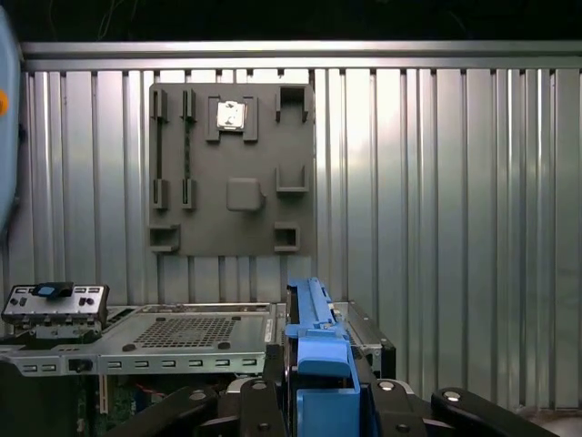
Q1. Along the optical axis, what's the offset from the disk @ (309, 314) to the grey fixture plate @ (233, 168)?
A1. Depth difference is 27.9 cm.

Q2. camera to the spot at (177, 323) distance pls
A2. Estimated at 37.2 cm.

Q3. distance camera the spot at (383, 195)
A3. It's 46.2 cm away.

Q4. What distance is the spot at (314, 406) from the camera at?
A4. I'd estimate 11.2 cm.

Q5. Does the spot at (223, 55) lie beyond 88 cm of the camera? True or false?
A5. false

